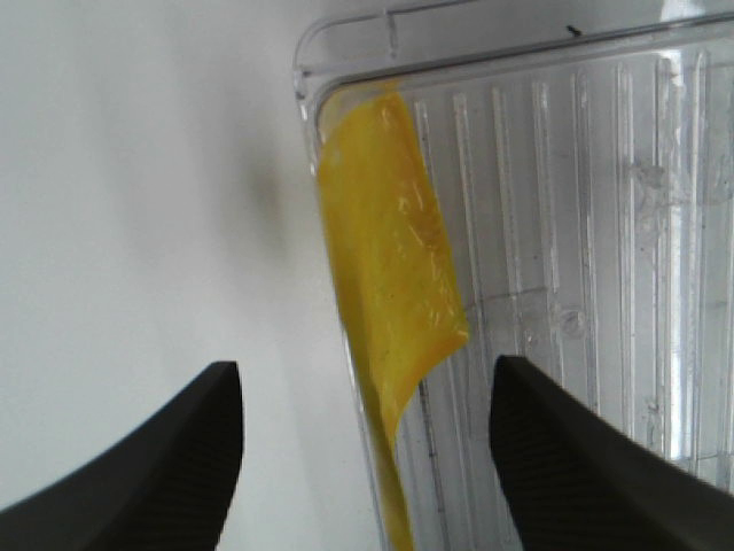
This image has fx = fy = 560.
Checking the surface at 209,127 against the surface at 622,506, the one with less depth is the surface at 622,506.
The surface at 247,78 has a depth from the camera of 0.158m.
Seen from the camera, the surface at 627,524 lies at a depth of 0.065m.
